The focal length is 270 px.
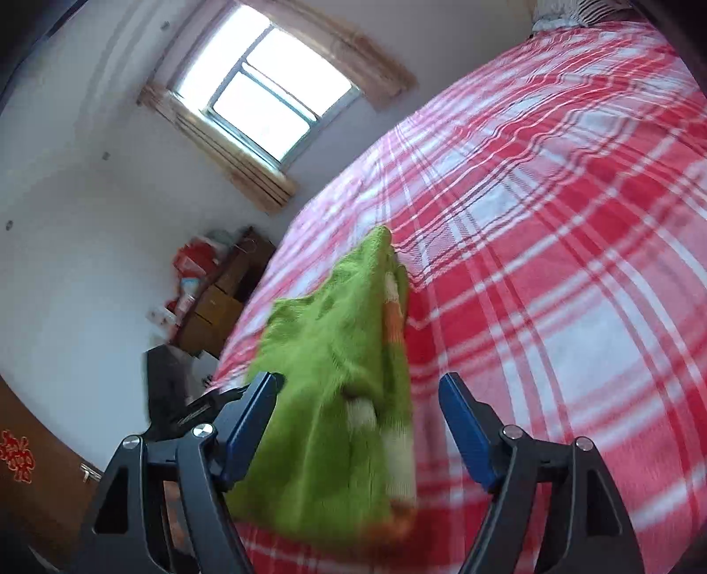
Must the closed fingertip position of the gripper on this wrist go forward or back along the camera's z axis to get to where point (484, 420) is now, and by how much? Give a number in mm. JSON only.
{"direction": "back", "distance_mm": 52}

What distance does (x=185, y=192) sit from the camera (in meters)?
1.988

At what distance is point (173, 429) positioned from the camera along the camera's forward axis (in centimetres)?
17.0

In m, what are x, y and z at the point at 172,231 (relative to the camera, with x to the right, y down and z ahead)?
(-1.718, -0.708, 2.098)

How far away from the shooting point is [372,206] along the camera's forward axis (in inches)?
17.88

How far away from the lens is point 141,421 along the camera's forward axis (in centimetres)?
126.6

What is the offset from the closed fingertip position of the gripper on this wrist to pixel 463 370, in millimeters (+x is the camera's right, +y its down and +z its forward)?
(60, 0, 12)

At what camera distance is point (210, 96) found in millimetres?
1488

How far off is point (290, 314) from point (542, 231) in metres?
0.296

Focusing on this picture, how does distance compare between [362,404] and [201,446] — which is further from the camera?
[362,404]

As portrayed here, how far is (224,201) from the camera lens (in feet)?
6.698

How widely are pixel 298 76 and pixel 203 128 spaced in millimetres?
840

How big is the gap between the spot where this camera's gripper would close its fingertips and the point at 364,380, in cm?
0.6

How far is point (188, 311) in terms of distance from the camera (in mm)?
1466

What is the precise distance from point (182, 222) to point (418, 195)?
2.627 meters

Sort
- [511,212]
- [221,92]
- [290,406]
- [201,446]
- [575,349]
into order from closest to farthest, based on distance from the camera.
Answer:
[201,446]
[575,349]
[290,406]
[511,212]
[221,92]

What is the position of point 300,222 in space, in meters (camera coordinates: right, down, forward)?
(-0.219, -0.339, 1.063)

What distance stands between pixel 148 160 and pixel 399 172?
268.5cm

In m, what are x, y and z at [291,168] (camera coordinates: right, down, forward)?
(-0.481, -1.059, 1.864)

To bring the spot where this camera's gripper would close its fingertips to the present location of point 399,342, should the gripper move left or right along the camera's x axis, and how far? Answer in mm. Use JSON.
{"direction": "right", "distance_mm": 26}

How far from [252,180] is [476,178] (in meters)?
2.015

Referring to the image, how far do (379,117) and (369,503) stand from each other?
2.029m

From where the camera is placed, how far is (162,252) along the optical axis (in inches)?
76.43

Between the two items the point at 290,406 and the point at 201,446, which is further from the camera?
the point at 290,406

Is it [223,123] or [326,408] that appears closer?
[326,408]

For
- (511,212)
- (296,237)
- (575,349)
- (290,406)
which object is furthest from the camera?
(296,237)

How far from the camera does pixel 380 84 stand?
1.325 meters
